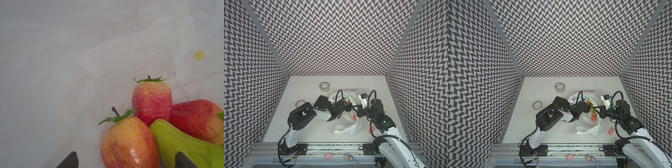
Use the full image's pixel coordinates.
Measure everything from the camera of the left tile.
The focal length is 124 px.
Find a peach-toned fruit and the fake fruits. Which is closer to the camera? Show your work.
Peach-toned fruit: pixel (128, 152), depth: about 11.8 cm
Fake fruits: pixel (196, 119), depth: about 15.6 cm
Compare the depths: 11.8 < 15.6
Closer: peach-toned fruit
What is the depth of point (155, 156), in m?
0.126
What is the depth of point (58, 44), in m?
0.273
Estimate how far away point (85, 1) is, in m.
0.343
